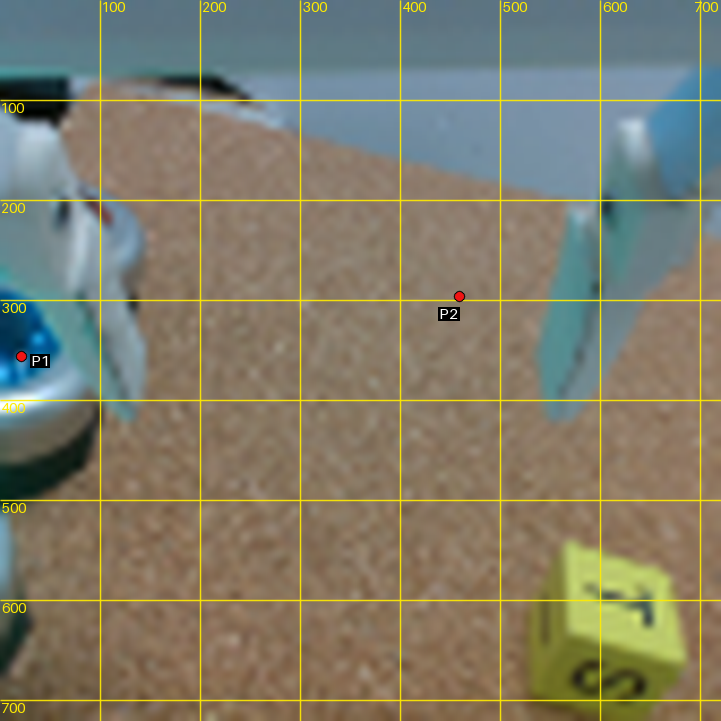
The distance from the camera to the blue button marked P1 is 27.3 centimeters.
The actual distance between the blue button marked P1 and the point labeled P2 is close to 22.6 centimeters.
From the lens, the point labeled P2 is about 44.0 centimeters away.
